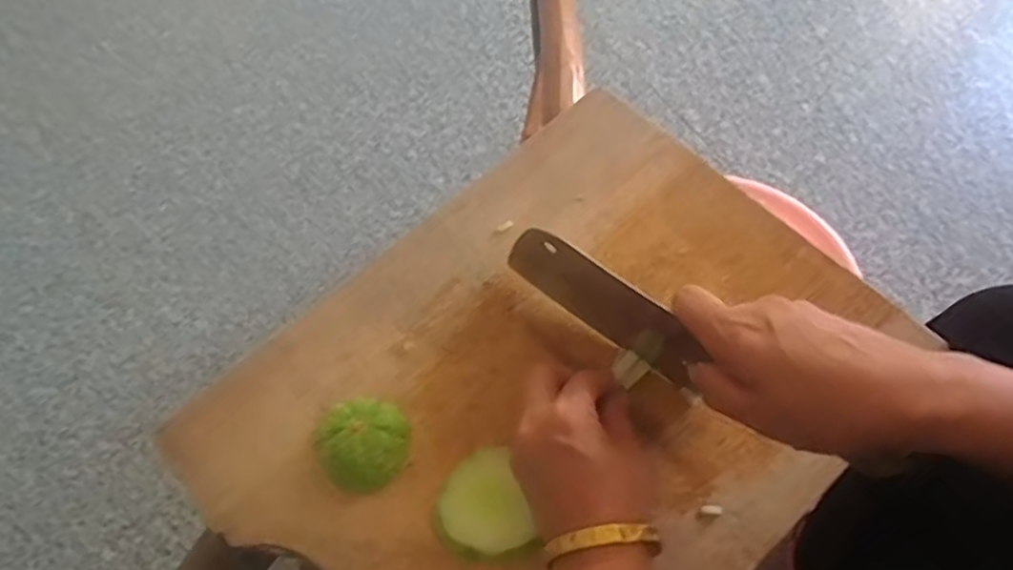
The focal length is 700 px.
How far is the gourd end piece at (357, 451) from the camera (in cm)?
41.3
